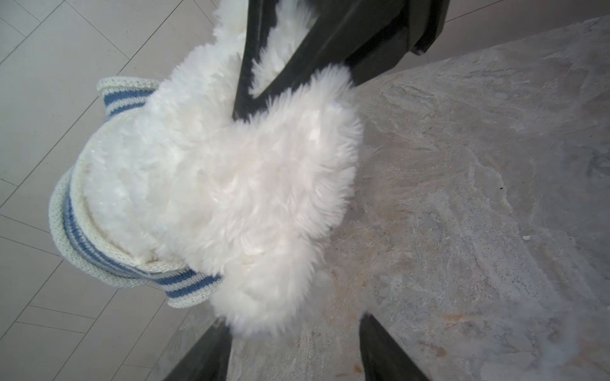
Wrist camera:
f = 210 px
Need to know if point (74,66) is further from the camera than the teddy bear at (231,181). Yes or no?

Yes.

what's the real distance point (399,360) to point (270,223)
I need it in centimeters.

6.0 cm.

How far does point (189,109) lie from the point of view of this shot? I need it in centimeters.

10.2 cm.

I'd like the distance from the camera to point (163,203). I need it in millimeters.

100 mm.

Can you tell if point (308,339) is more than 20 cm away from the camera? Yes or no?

Yes.

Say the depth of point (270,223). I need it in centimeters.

8.8 cm.

